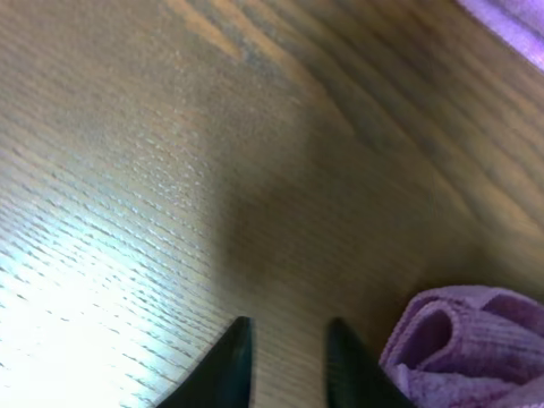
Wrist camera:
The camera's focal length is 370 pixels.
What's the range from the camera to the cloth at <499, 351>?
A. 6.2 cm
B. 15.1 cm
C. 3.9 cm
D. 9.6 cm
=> B. 15.1 cm
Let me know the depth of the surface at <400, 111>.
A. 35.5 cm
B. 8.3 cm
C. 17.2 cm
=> C. 17.2 cm
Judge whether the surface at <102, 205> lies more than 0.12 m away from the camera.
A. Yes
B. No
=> A. Yes
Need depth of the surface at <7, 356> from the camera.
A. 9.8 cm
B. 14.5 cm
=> B. 14.5 cm
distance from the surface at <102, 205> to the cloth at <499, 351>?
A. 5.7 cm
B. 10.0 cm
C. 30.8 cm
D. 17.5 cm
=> D. 17.5 cm
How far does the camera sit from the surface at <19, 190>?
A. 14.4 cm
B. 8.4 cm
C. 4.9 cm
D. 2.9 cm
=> A. 14.4 cm
